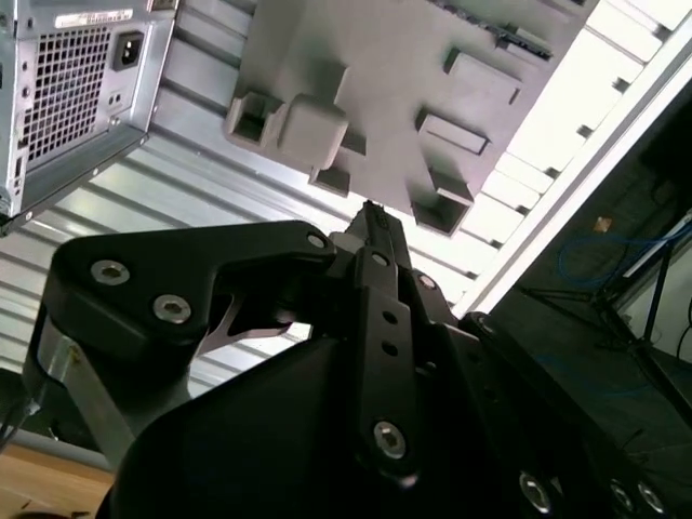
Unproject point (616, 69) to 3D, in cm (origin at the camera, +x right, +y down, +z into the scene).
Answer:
(20.4, -14.0, 31.7)

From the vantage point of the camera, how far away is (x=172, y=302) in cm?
7.7

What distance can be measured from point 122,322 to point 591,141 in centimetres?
37.9

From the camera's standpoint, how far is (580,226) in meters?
1.26

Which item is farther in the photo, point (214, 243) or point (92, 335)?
point (214, 243)

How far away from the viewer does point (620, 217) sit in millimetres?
1244

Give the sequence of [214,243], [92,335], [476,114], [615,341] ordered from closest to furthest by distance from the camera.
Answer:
[92,335], [214,243], [476,114], [615,341]

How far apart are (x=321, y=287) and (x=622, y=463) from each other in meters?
0.08

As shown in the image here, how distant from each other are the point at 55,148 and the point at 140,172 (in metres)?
0.12

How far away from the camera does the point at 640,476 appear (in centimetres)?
8.7

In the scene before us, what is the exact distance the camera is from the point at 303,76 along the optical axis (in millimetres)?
323

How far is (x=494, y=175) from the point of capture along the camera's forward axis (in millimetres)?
365

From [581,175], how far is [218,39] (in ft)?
1.03

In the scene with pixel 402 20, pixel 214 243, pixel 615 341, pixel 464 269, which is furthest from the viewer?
pixel 615 341

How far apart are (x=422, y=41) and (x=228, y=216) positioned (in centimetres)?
22.0

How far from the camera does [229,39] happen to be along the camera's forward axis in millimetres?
318

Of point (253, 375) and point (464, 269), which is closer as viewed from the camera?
point (253, 375)

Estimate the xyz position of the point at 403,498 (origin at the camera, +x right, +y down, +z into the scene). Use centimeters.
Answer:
(0.9, 3.5, 6.1)

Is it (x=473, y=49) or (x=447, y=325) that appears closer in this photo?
(x=447, y=325)

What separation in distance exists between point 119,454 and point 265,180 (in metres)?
0.32

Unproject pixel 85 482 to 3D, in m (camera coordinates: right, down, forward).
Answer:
(-0.509, 0.447, 0.834)

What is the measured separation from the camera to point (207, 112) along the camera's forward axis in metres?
0.35

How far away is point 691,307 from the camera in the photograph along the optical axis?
4.190 ft
